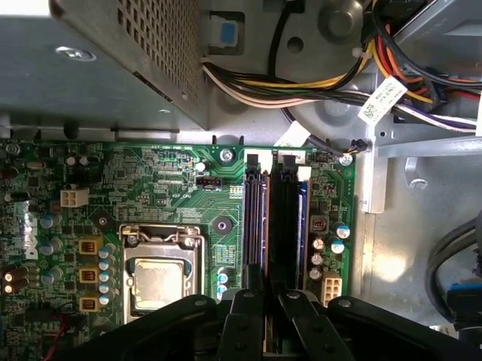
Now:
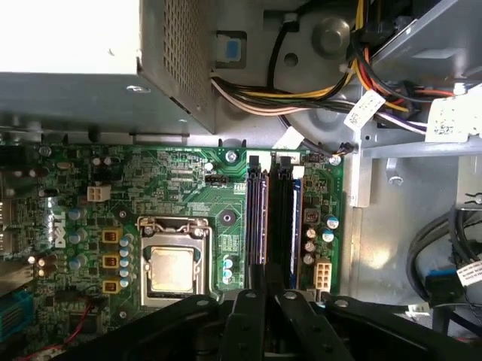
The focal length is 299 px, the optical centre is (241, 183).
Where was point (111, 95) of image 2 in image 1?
[47, 67]
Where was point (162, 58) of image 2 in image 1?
[114, 9]
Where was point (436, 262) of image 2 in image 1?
[459, 275]
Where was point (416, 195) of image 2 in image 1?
[436, 200]
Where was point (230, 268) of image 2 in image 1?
[225, 284]
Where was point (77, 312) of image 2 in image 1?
[51, 332]
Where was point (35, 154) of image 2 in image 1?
[2, 152]
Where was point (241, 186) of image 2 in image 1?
[238, 190]
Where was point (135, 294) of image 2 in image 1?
[117, 312]
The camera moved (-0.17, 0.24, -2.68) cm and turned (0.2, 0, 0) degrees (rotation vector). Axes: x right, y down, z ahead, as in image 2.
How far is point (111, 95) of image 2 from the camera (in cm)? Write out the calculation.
In image 1: (47, 67)
Lens distortion: small
Without the rotation = (47, 67) rotated by (-0.2, 0, 0) degrees = (47, 68)
Parallax in x = 47 − 111 = -64 px
Pixels from centre = 47 − 241 = -194 px
Depth = (focal length × move right − pixels from centre × move ahead) / parallax = (299 × (-0.17) − (-194) × (-2.68)) / (-64) = (-50.83 − 519.92) / (-64) = -570.75 / (-64) = 8.9 cm
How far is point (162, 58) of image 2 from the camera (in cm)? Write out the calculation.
In image 1: (114, 9)
Lens distortion: small
Without the rotation = (114, 9) rotated by (-0.2, 0, 0) degrees = (114, 10)
Parallax in x = 114 − 162 = -48 px
Pixels from centre = 114 − 241 = -127 px
Depth = (focal length × move right − pixels from centre × move ahead) / parallax = (299 × (-0.17) − (-127) × (-2.68)) / (-48) = (-50.83 − 340.36) / (-48) = -391.19 / (-48) = 8.1 cm
